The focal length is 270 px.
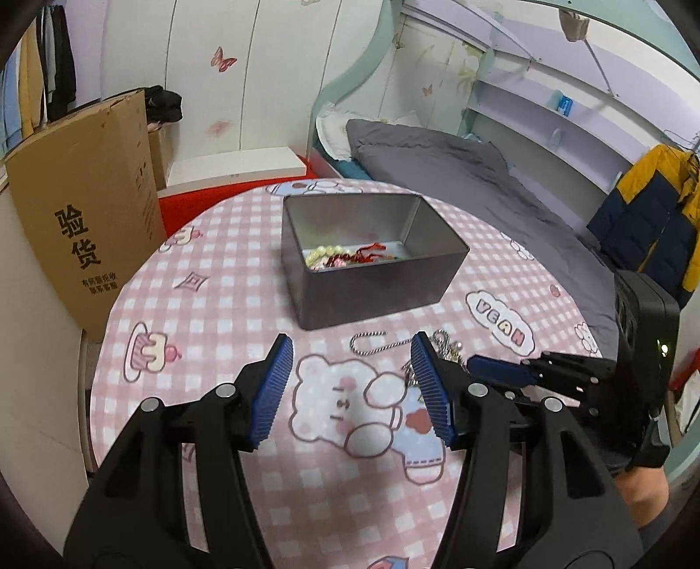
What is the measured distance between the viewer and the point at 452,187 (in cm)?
100.0

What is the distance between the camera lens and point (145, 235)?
61.1 centimetres

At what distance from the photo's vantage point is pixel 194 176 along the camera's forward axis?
0.960 m

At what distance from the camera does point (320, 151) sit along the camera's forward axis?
4.110 feet

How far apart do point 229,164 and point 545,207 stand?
1564 millimetres

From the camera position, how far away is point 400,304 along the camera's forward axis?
0.229m

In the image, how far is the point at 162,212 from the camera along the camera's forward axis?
0.883 m

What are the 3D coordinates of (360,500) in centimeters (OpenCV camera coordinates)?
(0.5, 14.0, 12.0)

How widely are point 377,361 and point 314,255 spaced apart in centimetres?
11.7

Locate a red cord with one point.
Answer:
(370, 253)

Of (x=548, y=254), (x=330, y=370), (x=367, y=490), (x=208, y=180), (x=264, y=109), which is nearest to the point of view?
(x=367, y=490)

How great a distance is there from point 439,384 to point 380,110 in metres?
1.641

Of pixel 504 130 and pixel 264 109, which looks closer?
pixel 264 109

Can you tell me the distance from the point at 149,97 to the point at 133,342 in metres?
0.978

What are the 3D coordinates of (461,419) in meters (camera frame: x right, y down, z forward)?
(0.032, 0.044, 0.065)

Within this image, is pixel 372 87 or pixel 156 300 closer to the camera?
pixel 156 300

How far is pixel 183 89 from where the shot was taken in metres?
0.845

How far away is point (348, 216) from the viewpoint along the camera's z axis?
0.258 meters
